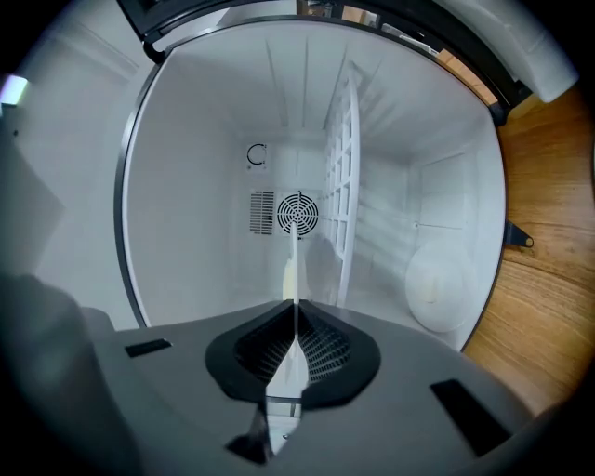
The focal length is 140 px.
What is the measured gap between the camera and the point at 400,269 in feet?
0.920

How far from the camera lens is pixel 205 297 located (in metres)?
0.183

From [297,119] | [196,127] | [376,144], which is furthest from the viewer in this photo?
[376,144]

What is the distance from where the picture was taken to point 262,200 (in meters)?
0.271

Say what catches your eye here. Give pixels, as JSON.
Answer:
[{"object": "empty white plate", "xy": [436, 283]}]

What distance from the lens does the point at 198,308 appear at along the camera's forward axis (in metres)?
0.163

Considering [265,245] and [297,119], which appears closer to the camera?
[297,119]

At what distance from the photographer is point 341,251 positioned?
0.431 ft

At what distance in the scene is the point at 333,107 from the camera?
16.8 cm

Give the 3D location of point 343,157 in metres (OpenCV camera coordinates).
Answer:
(0.046, -0.076, 0.127)

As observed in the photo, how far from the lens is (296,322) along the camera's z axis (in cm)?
9.9

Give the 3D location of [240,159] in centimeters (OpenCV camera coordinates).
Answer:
(-11.5, -15.0, 25.2)

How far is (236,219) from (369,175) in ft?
0.956

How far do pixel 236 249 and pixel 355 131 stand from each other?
28.0 cm

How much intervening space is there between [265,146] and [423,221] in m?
0.357

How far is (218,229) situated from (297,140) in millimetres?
226

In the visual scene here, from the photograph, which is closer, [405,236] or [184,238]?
[184,238]

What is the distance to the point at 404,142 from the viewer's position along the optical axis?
21.0 cm
